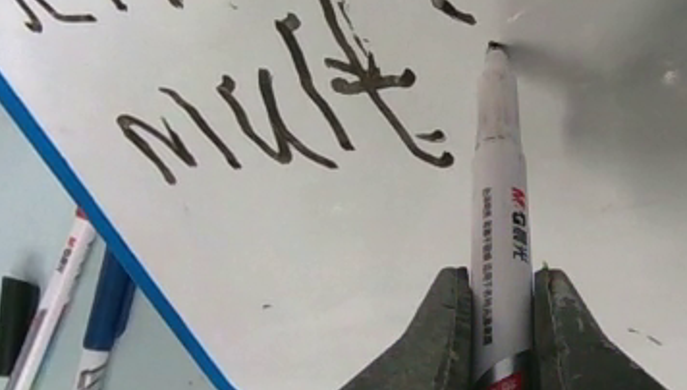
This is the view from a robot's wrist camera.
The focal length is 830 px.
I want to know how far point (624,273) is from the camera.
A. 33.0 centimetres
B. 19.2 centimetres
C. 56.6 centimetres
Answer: B
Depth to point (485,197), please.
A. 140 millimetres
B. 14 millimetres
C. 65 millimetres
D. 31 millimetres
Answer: A
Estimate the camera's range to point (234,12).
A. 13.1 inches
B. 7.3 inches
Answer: B
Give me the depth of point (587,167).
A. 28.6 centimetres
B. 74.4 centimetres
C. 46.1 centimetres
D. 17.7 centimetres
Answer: D
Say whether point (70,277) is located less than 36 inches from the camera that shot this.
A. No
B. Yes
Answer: B
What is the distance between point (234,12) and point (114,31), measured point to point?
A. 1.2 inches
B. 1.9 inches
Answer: A
